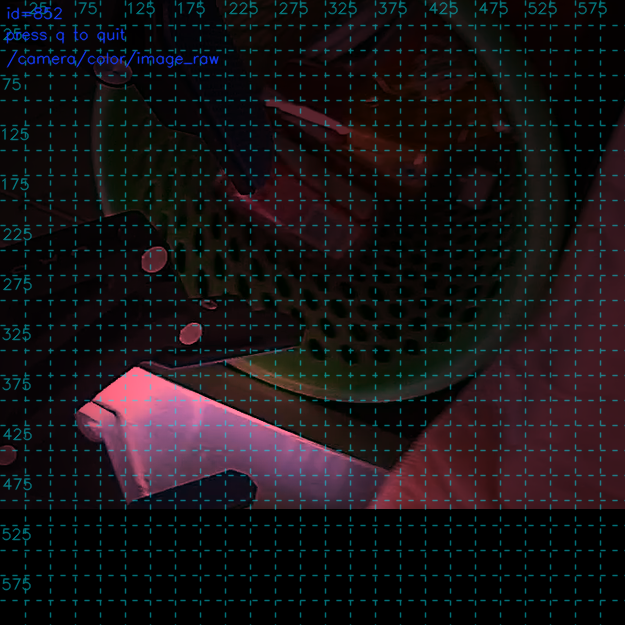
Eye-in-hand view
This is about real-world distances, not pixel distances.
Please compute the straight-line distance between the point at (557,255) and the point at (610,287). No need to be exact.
4 centimetres
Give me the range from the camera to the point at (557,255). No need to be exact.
24 centimetres
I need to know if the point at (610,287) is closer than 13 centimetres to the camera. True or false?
false
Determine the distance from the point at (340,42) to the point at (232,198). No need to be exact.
14 centimetres
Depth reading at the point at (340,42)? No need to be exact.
39 centimetres
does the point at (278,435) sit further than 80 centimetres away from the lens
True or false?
false
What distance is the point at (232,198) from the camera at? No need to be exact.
39 centimetres
